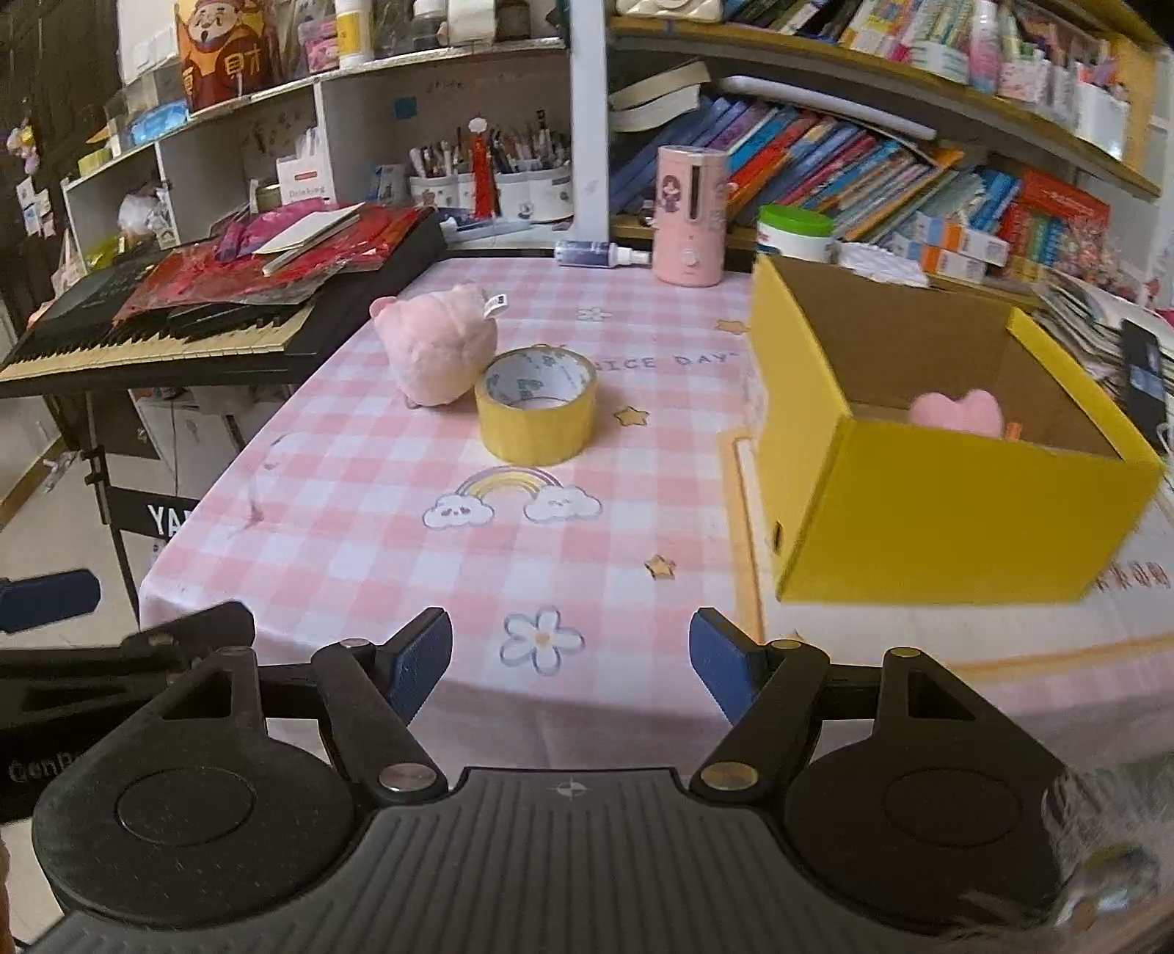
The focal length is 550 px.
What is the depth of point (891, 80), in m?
0.491
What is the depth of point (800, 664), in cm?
8.5
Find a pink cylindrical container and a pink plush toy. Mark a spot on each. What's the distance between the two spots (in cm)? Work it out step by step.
Pink cylindrical container: pixel (690, 217), depth ≈ 55.2 cm
Pink plush toy: pixel (439, 340), depth ≈ 34.0 cm
Offset in the image plane ≈ 30.3 cm
Depth offset = 55.2 − 34.0 = 21.2 cm
Total distance = √(offset in the image plane² + depth offset²) = √(30.3² + 21.2²) = 37.0 cm
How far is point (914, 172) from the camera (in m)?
0.576
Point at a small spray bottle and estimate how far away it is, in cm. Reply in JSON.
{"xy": [599, 254], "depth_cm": 64.3}
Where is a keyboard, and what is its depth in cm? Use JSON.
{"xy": [169, 338], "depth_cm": 56.2}
